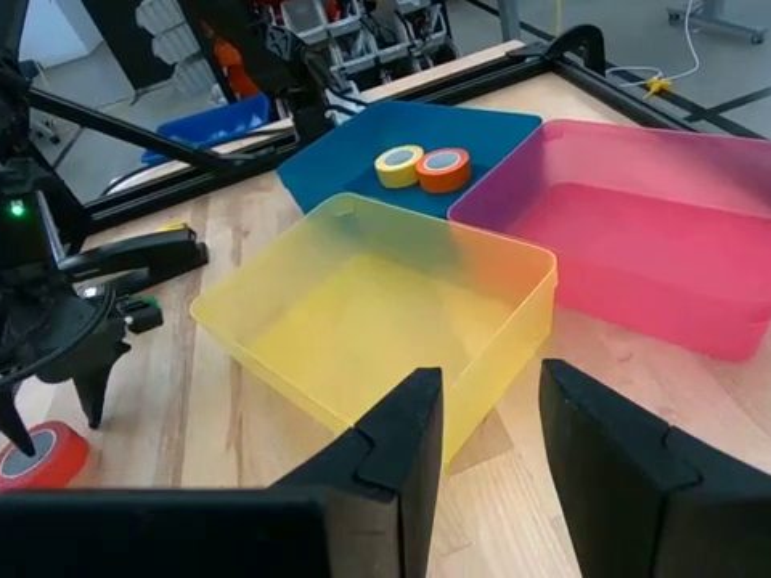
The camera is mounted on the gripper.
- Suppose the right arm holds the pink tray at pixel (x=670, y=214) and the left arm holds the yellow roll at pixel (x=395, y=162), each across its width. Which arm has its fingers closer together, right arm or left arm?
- left arm
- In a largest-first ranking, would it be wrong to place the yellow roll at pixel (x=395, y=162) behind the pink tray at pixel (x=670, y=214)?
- no
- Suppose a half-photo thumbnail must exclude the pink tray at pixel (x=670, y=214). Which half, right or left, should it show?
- left
